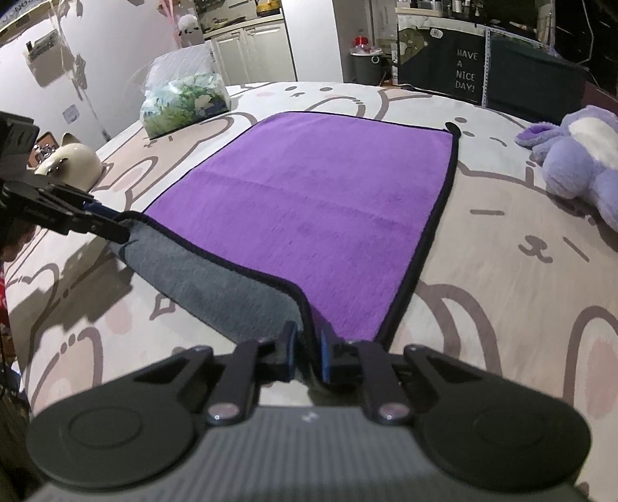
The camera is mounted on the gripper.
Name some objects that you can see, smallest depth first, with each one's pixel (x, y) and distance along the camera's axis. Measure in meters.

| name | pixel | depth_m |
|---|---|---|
| clear plastic bag | [183, 87] | 0.435 |
| black trash can | [367, 67] | 1.737 |
| white cabinet | [259, 51] | 1.990 |

